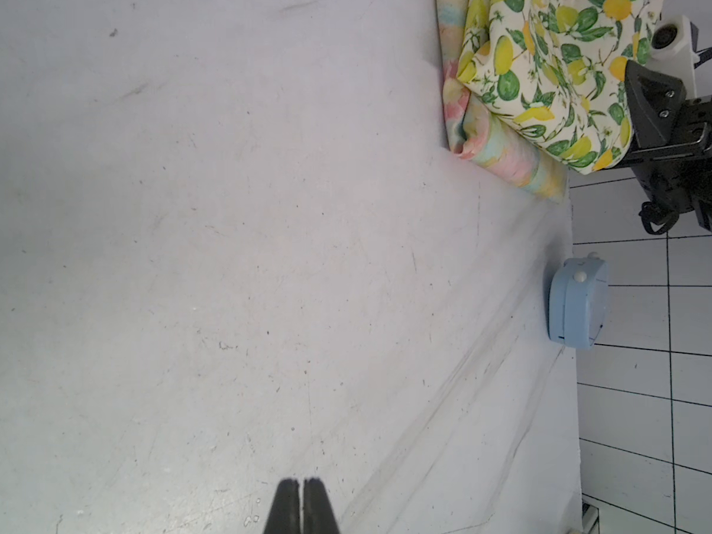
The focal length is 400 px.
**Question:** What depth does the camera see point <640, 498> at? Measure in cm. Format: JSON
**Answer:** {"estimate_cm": 62.0}

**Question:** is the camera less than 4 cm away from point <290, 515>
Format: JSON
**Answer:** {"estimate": false}

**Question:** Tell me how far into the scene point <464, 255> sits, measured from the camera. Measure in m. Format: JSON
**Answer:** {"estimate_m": 0.365}

